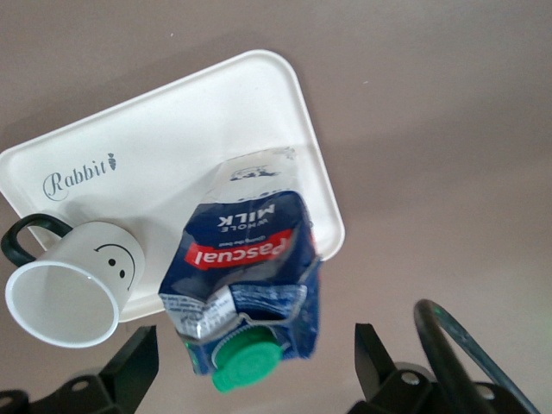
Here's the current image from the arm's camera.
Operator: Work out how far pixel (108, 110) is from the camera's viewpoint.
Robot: 0.301 m from the camera.
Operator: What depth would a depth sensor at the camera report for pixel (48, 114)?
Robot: Maybe 0.307 m.
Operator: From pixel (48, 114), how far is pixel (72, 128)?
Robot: Around 0.026 m, point to point.
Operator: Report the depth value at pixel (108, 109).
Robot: Somewhere near 0.301 m.
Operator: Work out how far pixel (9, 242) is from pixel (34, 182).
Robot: My estimate is 0.075 m.
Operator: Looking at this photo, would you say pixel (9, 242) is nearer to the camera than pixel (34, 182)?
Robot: yep
